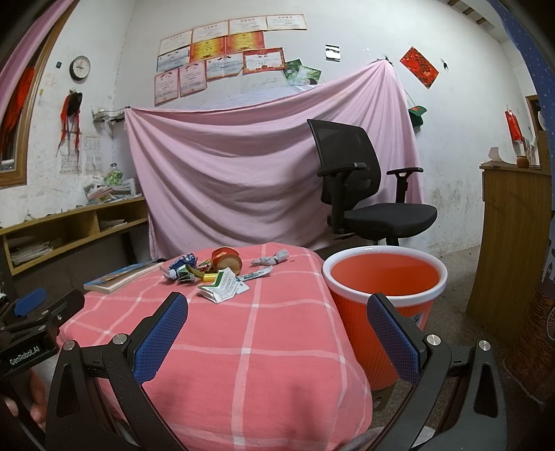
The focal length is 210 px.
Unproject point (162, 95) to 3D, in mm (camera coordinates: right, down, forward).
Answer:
(-795, -958, 1124)

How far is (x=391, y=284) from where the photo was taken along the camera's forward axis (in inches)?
19.36

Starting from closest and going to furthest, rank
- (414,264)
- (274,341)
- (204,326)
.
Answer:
(274,341) → (204,326) → (414,264)

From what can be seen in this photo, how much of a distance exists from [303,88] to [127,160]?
1300 mm

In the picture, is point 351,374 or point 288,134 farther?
point 288,134

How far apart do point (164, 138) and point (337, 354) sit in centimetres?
140.2

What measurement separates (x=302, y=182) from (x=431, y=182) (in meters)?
1.011

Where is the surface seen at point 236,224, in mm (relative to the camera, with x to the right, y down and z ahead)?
(-230, -39, 1233)

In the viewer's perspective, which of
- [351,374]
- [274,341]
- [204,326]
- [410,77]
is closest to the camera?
[351,374]

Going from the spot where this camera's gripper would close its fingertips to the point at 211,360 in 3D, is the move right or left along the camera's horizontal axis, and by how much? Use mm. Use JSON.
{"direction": "left", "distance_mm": 66}

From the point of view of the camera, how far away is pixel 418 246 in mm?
1350

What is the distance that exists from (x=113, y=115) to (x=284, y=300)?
1699 mm

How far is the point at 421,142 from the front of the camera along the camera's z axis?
1.179 meters

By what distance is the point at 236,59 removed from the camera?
1.081 meters

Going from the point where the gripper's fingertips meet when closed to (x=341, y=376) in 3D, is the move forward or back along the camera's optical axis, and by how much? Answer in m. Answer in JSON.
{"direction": "forward", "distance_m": 0.034}

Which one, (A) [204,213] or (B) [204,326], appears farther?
(A) [204,213]

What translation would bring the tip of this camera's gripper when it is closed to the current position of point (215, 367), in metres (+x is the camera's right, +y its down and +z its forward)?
(-0.060, 0.097, 0.043)

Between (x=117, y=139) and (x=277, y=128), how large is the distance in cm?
121.8

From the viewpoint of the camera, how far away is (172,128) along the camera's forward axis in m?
1.115

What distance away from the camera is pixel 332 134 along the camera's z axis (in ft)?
3.287

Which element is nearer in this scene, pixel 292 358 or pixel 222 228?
pixel 292 358

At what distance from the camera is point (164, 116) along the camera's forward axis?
3.601 ft

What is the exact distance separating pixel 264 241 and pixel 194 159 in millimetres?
653

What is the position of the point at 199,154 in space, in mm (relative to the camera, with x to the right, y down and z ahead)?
(-455, -463, 1171)

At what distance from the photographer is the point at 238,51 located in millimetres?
1066

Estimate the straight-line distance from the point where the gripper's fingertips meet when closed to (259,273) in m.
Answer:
0.254

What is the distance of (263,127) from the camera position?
1.150 metres
